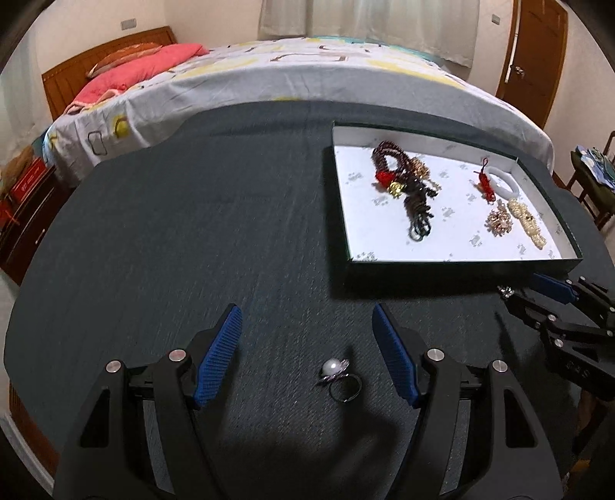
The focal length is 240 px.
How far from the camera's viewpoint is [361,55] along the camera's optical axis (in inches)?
23.47

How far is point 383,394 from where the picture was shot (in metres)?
0.124

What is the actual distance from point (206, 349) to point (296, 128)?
0.353 meters

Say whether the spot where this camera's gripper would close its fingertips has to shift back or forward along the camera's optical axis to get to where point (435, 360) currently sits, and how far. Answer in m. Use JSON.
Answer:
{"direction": "back", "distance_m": 0.063}

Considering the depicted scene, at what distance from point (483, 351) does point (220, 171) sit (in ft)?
1.057

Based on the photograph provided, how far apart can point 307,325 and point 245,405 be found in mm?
69

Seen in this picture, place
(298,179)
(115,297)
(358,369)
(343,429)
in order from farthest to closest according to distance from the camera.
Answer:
(298,179) → (115,297) → (358,369) → (343,429)

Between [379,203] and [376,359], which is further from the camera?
[379,203]

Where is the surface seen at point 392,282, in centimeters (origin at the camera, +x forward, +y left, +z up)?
(16.2, -6.1, -2.4)

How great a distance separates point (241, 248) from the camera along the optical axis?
0.193 m

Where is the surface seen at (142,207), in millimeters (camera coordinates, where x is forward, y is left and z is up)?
(228, 196, 48)

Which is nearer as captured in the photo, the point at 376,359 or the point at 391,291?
the point at 376,359

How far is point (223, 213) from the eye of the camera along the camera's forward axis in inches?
8.56

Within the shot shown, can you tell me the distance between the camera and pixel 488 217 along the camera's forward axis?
0.682 feet

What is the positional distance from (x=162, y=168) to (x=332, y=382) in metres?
0.328

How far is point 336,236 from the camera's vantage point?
20.0cm

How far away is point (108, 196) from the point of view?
0.813ft

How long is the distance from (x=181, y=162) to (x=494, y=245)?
0.400 m

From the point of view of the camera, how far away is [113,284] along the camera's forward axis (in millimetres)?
167

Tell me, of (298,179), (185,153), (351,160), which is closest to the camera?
(298,179)

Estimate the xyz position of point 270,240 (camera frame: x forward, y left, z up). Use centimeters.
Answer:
(19.7, 3.1, 0.7)

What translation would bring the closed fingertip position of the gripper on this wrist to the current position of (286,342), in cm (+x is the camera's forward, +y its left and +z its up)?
(1.7, 1.4, -2.7)

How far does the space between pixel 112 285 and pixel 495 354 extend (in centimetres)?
34.1

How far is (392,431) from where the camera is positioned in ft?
0.355

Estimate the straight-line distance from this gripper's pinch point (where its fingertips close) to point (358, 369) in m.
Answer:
0.054

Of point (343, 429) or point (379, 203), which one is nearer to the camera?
point (343, 429)

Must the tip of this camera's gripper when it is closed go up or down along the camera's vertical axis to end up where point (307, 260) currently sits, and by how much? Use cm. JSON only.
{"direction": "up", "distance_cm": 2.5}
